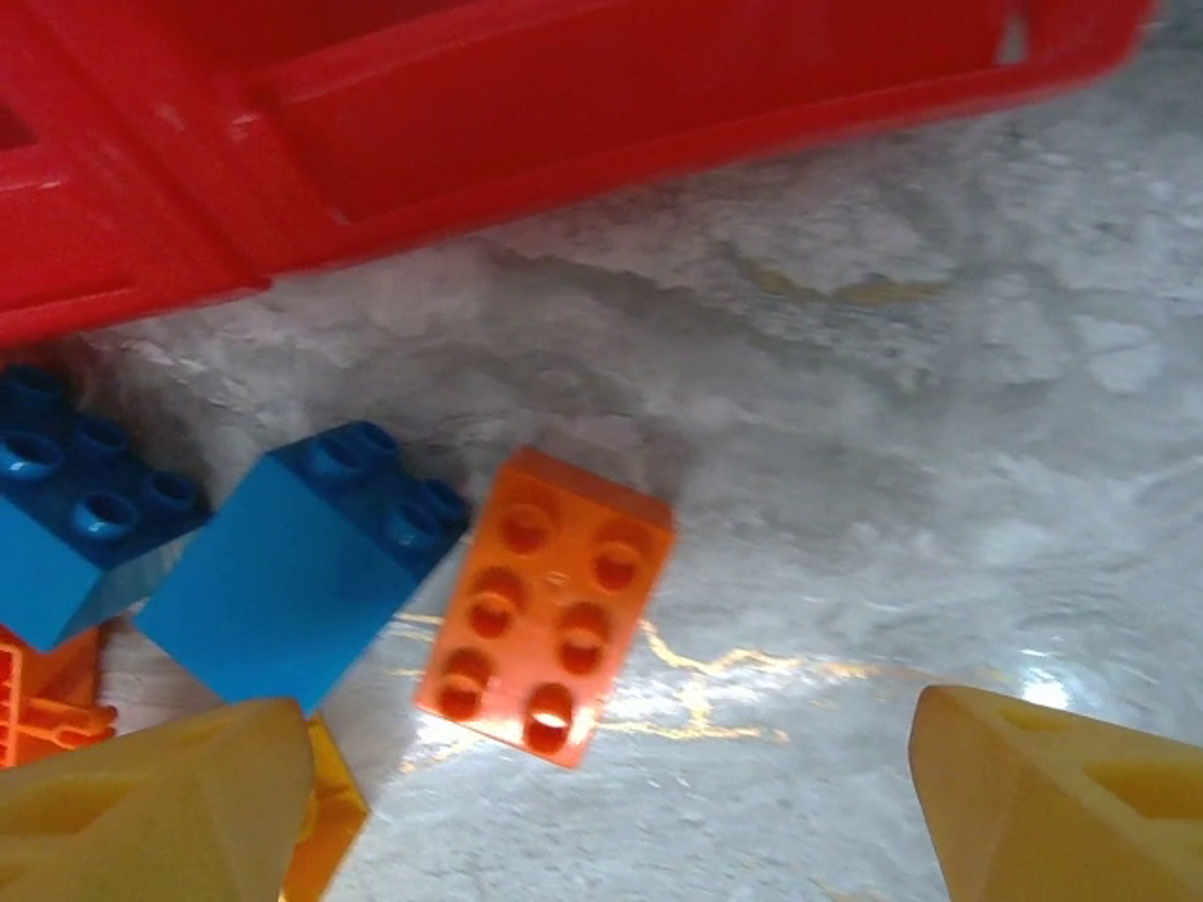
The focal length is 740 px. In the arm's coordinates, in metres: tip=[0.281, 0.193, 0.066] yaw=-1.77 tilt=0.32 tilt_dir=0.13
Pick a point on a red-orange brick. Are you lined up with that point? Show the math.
Red-orange brick: at (544, 611)
Spot straight below the gripper: (630, 635)
Offset right in the picture ≈ -0.014 m
Offset up in the picture ≈ 0.004 m
Picture right, in the arm's axes = (cos(yaw), sin(yaw)) = (cos(-1.77), sin(-1.77)) = (-0.198, -0.980)
Picture up, in the arm's axes = (-sin(yaw), cos(yaw)) = (0.980, -0.198)
Move = offset right × picture right + offset up × picture up = -0.014 × (-0.198, -0.980) + 0.004 × (0.980, -0.198) = (0.007, 0.013) m
Target = tip + move = (0.281, 0.193) + (0.007, 0.013) = (0.288, 0.206) m
Distance to move = √(0.007² + 0.013²) = 0.015 m
Lined up (within 0.02 m)? 0.015 < 0.02, so yes
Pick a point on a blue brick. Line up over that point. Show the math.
Blue brick: at (301, 574)
Spot straight below the gripper: (630, 635)
Offset right in the picture ≈ -0.050 m
Offset up in the picture ≈ 0.014 m
Picture right, in the arm's axes = (cos(yaw), sin(yaw)) = (cos(-1.77), sin(-1.77)) = (-0.198, -0.980)
Picture up, in the arm's axes = (-sin(yaw), cos(yaw)) = (0.980, -0.198)
Move = offset right × picture right + offset up × picture up = -0.050 × (-0.198, -0.980) + 0.014 × (0.980, -0.198) = (0.024, 0.046) m
Target = tip + move = (0.281, 0.193) + (0.024, 0.046) = (0.305, 0.239) m
Distance to move = √(0.024² + 0.046²) = 0.052 m
Lined up before the move (within 0.02 m)? 0.052 ≥ 0.02, so no
